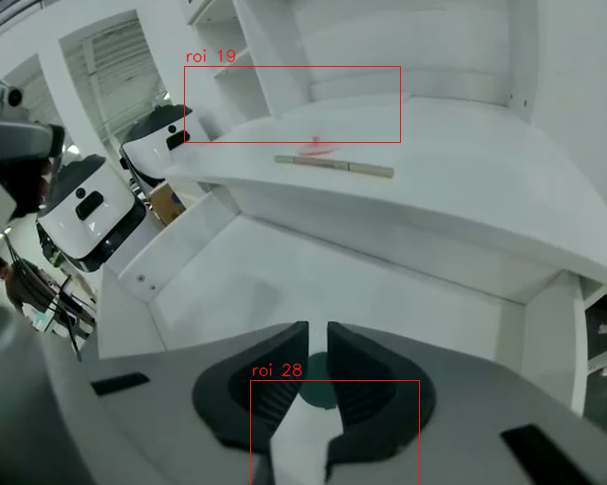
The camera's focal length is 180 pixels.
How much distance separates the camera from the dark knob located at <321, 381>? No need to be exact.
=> Close to 15 cm.
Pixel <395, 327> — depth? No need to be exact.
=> The camera is 18 cm from pixel <395, 327>.
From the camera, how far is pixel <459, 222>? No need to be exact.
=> The depth is 9 cm.
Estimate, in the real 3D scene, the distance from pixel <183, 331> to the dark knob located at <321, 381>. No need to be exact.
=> roughly 22 cm
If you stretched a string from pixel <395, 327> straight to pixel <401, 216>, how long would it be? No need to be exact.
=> approx 13 cm
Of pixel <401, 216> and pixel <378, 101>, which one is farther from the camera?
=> It's pixel <378, 101>.
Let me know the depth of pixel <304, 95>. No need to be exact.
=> The camera is 60 cm from pixel <304, 95>.
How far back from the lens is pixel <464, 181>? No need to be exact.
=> 11 cm.
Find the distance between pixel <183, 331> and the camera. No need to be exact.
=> It's roughly 25 cm from the lens.
